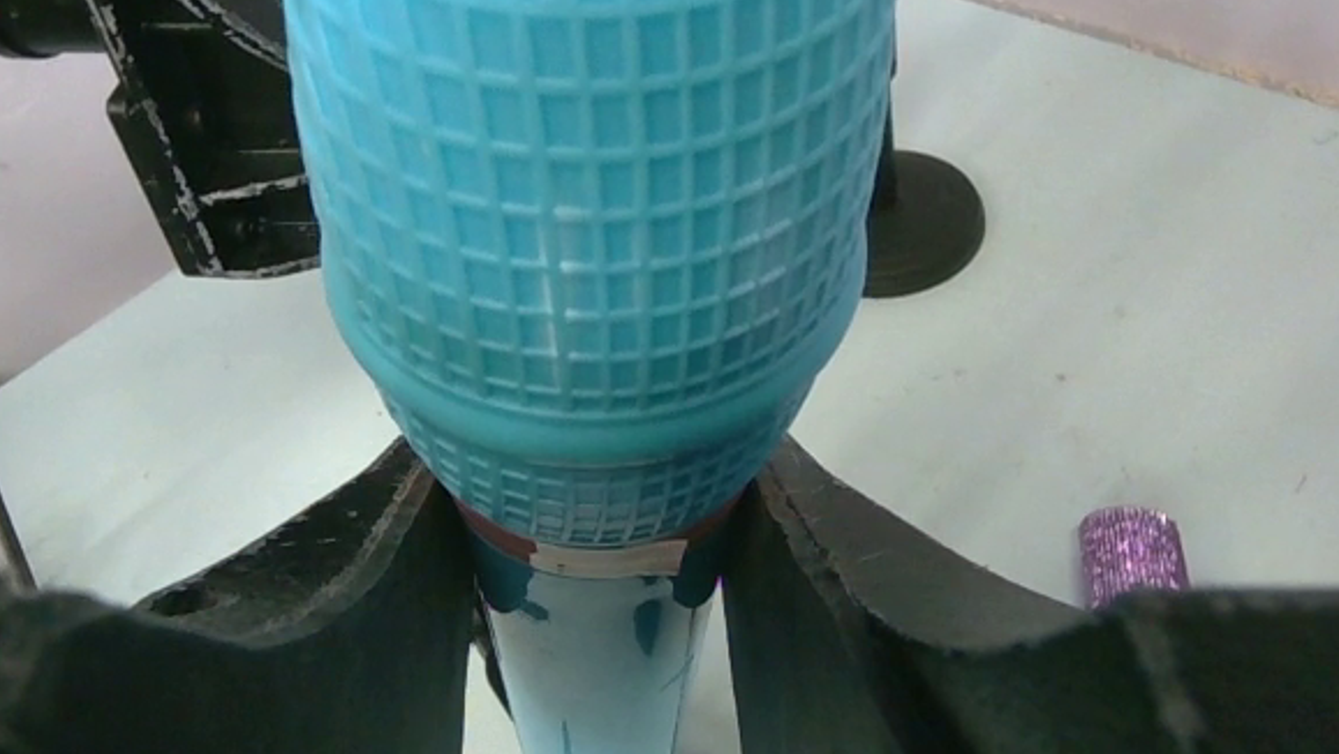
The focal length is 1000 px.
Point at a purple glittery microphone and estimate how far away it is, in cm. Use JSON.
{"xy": [1129, 537], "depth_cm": 38.1}
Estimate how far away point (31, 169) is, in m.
0.696
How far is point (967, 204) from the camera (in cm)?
55.4
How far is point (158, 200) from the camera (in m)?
0.206
